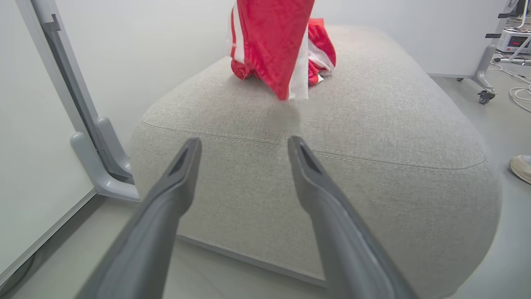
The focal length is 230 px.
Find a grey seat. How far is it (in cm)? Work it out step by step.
Location: (372, 120)
Endpoints: (140, 119), (499, 183)
Size in the image = sqrt((499 - 140)^2 + (183 - 119)^2) = 365 px
True size ≈ 49.8 cm
Distance = focal length * true size / size in the image = 230 * 49.8 / 365 = 31.4 cm
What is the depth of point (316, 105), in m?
0.33
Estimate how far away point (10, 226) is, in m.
0.42
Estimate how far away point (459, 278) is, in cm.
26.7
